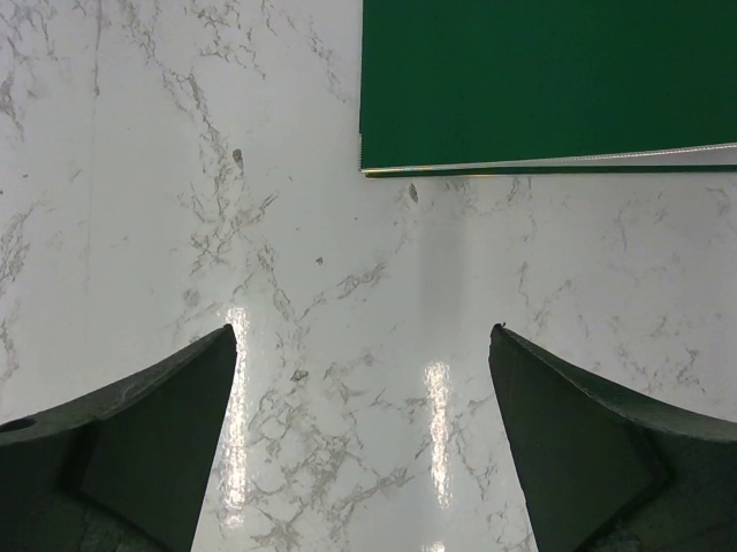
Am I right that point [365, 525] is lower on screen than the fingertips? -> yes
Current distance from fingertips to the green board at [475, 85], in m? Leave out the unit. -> 0.214
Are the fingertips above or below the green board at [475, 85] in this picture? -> below
